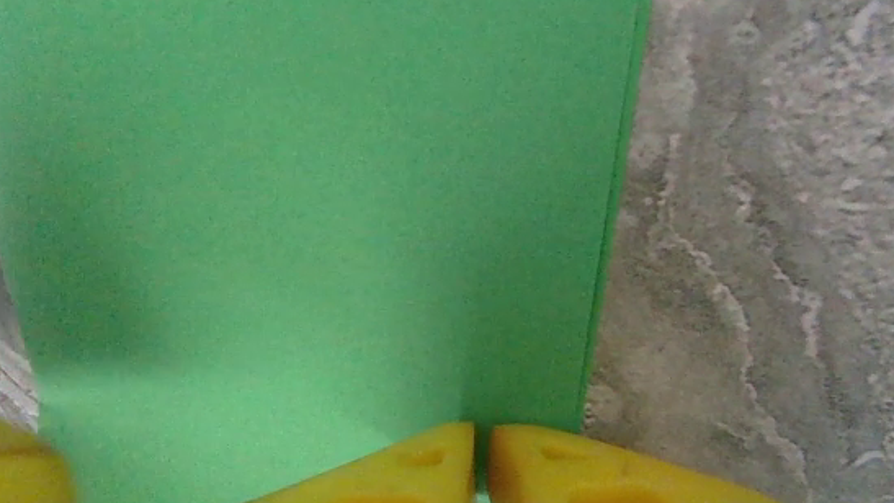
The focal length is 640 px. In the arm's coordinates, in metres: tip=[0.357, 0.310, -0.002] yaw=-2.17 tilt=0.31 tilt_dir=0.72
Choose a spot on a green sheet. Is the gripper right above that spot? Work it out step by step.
Green sheet: at (304, 67)
Where the gripper would land: (504, 449)
Gap right in the image ~ -0.022 m
Gap up in the image ~ 0.055 m
Image right, in the arm's axes = (cos(yaw), sin(yaw)) = (cos(-2.17), sin(-2.17)) = (-0.564, -0.826)
Image up, in the arm's axes = (-sin(yaw), cos(yaw)) = (0.826, -0.564)
Move = gap right * image right + gap up * image up = -0.022 * (-0.564, -0.826) + 0.055 * (0.826, -0.564) = (0.058, -0.013) m
Goal = tip + move = (0.357, 0.310) + (0.058, -0.013) = (0.415, 0.297) m
Length of the move = sqrt(0.058**2 + (-0.013)**2) = 0.059 m
Lined up (within 0.02 m)? 0.059 >= 0.02, so no
